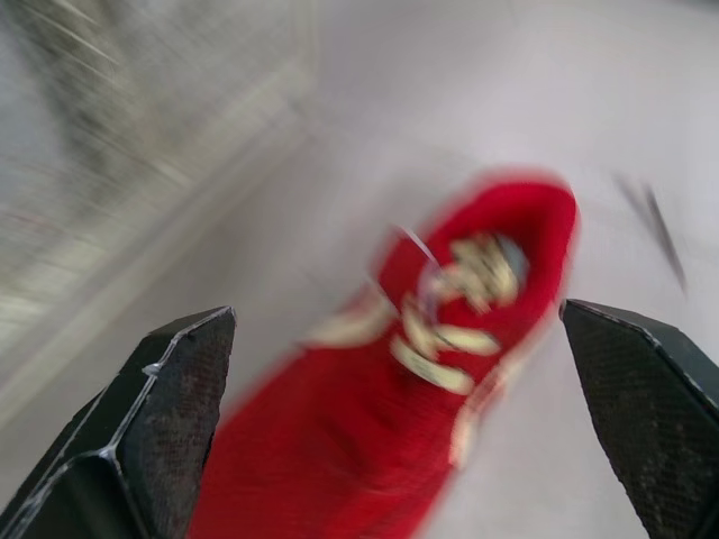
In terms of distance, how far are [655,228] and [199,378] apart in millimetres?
199

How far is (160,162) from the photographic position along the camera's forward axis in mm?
208

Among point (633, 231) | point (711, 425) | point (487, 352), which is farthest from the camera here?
point (633, 231)

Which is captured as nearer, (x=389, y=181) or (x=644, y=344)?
(x=644, y=344)

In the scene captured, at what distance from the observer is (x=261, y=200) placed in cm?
20.3

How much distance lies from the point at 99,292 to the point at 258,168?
88mm

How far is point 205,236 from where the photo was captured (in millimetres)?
193

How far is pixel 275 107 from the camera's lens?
0.744 feet

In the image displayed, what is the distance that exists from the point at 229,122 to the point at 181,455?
187mm

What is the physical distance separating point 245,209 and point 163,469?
5.83 inches

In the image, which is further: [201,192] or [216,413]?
[201,192]

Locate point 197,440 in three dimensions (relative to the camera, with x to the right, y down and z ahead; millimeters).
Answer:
(-28, 30, 77)

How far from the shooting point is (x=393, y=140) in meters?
0.220

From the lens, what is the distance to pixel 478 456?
0.143 meters

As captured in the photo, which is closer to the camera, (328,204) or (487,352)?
(487,352)

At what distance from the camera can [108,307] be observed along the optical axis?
0.583 feet

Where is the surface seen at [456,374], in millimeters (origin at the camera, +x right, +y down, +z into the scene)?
(28, 30, 125)

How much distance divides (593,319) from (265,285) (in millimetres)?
127

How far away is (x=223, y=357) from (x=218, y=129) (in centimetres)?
16.0

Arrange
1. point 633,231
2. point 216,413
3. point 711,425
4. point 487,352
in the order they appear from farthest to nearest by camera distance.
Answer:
point 633,231
point 487,352
point 216,413
point 711,425

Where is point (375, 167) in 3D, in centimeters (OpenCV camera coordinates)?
(0.9, -4.9, 21.2)

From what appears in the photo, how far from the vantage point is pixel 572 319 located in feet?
0.313

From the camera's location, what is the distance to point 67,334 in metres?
0.173
